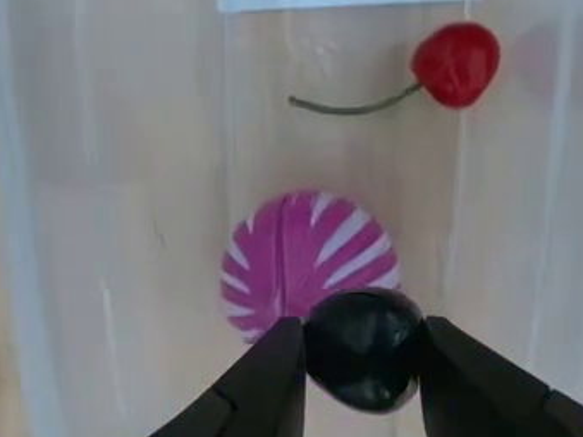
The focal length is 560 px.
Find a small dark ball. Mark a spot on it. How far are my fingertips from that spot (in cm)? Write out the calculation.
Where the fingertips would meet: at (376, 340), depth ≈ 10.9 cm
Small dark ball: at (363, 327), depth ≈ 10.3 cm
Forward = object depth - fingertip depth = 10.3 - 10.9 = -0.6 cm
Right of the fingertips ≈ -0.3 cm
Down from the fingertips ≈ -0.3 cm
Total distance = √(forward² + right² + down²) = √((-0.6)² + (-0.3)² + (-0.3)²) = 0.7 cm
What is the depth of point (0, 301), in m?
0.22
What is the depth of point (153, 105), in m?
0.19
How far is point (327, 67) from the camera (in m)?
0.18
